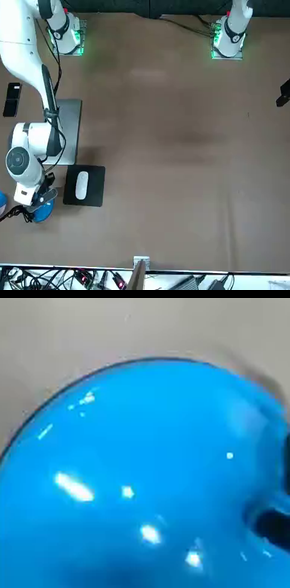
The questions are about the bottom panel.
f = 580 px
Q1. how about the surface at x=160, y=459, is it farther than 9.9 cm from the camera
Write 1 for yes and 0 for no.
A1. 1

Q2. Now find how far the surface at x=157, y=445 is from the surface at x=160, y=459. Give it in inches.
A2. 0.2 in

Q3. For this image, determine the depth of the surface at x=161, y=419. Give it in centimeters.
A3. 21.3 cm

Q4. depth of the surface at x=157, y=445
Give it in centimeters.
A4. 21.5 cm

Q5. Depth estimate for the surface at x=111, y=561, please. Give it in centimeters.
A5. 21.8 cm

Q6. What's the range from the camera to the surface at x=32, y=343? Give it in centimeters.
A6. 20.1 cm

